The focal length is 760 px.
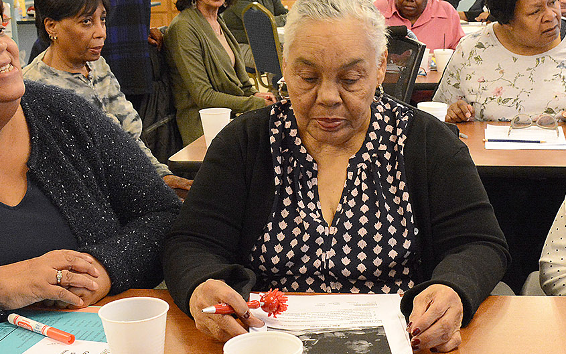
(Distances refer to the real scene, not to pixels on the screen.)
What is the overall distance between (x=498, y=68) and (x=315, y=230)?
1.83 meters

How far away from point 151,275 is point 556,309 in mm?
849

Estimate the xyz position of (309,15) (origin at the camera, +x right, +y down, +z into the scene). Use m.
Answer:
(0.06, -0.34, 1.60)

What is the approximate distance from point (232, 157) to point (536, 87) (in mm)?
1846

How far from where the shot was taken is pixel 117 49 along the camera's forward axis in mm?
3920

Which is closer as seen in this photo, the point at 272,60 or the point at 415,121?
the point at 415,121

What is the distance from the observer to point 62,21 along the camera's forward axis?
293cm

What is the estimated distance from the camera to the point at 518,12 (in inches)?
120

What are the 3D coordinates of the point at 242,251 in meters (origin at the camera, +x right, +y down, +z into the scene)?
(-0.09, 0.16, 1.68)

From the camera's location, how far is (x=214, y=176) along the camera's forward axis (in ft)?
5.46

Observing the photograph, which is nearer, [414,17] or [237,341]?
[237,341]

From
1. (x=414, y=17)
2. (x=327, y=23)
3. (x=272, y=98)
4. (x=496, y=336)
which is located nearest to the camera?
(x=496, y=336)

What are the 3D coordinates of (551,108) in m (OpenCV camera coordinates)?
(1.10, -0.28, 3.03)

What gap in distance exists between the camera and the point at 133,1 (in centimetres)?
392

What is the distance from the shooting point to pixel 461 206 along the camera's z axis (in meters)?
1.57

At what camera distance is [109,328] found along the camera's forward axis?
3.65 ft

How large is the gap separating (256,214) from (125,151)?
1.23 ft

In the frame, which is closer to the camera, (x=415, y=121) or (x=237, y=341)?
(x=237, y=341)

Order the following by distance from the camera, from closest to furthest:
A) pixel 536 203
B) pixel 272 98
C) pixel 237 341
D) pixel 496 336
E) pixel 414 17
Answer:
1. pixel 237 341
2. pixel 496 336
3. pixel 536 203
4. pixel 272 98
5. pixel 414 17

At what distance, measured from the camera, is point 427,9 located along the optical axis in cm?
503

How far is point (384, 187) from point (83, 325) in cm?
67

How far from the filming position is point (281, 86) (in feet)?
7.05

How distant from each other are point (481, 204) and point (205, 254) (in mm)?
587
